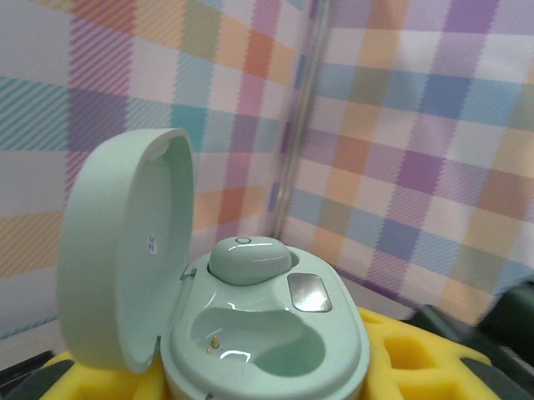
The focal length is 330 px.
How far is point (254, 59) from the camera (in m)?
0.72
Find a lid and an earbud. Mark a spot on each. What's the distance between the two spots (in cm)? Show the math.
Lid: at (143, 257), depth ≈ 7.1 cm
Earbud: at (242, 262), depth ≈ 8.2 cm
Gap in the image plane ≈ 2.1 cm
Depth gap = 8.2 - 7.1 = 1.1 cm
Straight-line distance = √(gap in the image plane² + depth gap²) = √(2.1² + 1.1²) = 2.4 cm
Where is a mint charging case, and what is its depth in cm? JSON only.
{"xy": [134, 302], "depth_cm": 6.4}
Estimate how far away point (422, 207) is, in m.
0.78
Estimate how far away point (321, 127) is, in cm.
90.4
